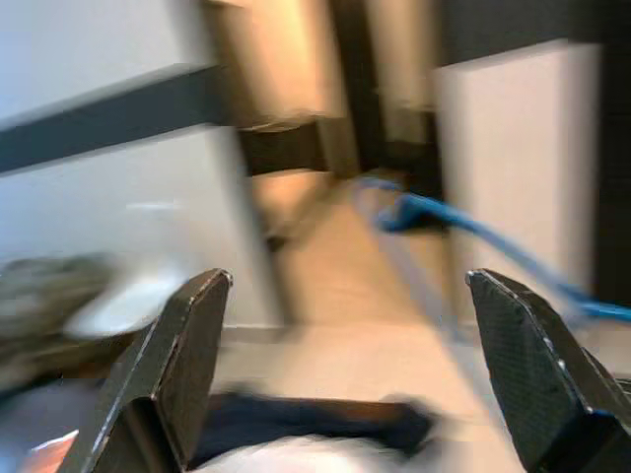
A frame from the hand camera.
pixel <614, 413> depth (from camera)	0.06m
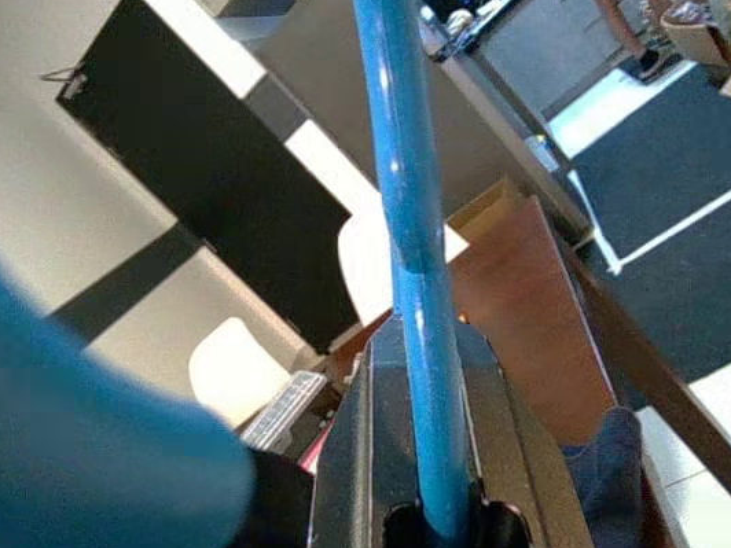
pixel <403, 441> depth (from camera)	0.07m
